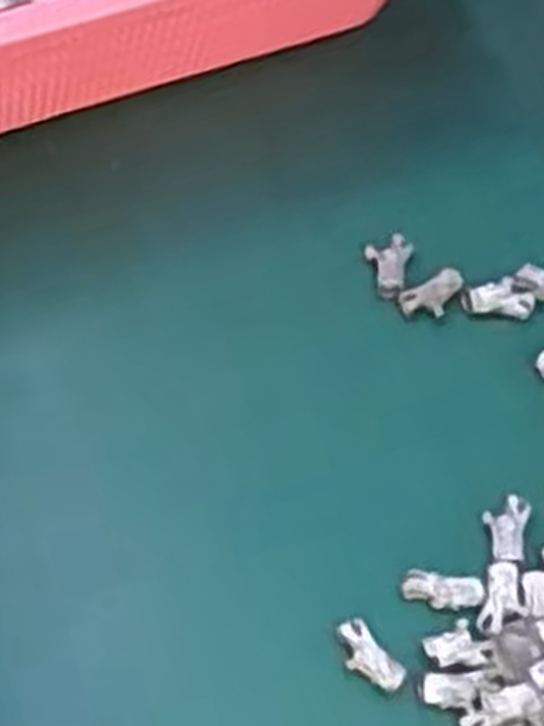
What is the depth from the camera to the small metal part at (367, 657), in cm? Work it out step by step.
Edges: (338, 626), (397, 692)
Real size across the line of sight ≈ 2.5 cm
Size in pixels = √((397 − 338)² + (692 − 626)²) = 89 px
Focal length ≈ 1170 px
Depth = focal length × real size ÷ size in pixels = 1170 × 2.5 ÷ 89 = 32.9 cm
